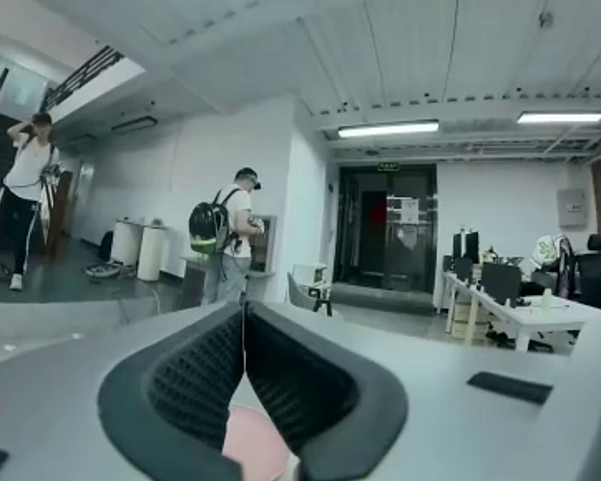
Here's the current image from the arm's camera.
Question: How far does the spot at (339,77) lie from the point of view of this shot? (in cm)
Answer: 272.7 cm.

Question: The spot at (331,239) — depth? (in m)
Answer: That's 5.620 m.

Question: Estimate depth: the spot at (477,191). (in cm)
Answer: That's 483.5 cm.

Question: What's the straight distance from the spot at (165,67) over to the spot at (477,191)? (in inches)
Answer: It comes to 232.8 in.

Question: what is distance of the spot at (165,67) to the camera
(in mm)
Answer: Roughly 2042 mm from the viewpoint.

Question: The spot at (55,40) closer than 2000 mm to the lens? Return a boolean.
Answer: false

